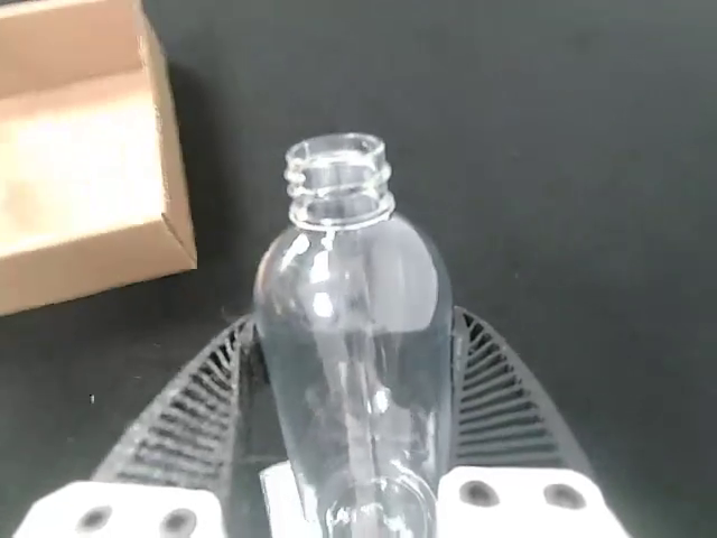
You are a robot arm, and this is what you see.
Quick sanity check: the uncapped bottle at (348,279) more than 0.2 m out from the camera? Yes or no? No.
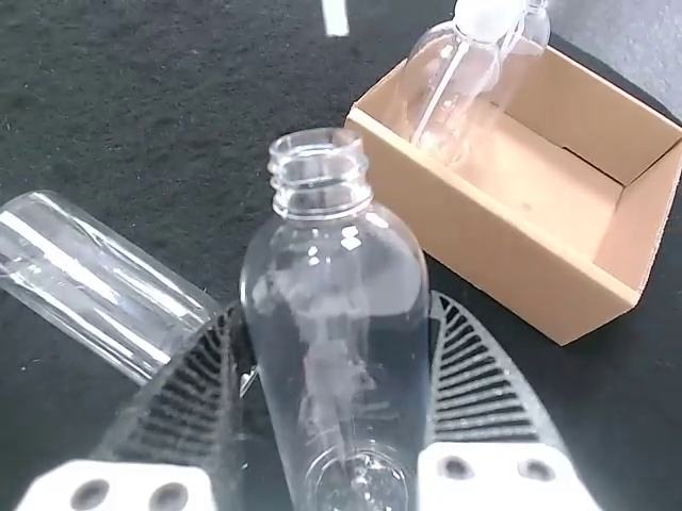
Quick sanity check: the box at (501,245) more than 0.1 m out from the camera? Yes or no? Yes.
